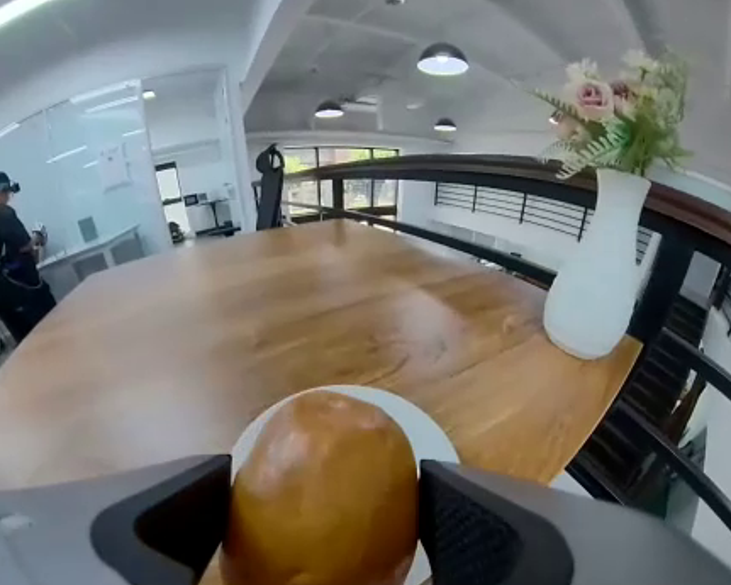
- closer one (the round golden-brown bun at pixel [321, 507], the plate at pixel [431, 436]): The round golden-brown bun
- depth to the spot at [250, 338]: 295mm
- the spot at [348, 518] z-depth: 53mm
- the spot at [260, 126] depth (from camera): 4735mm
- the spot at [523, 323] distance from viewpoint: 346mm
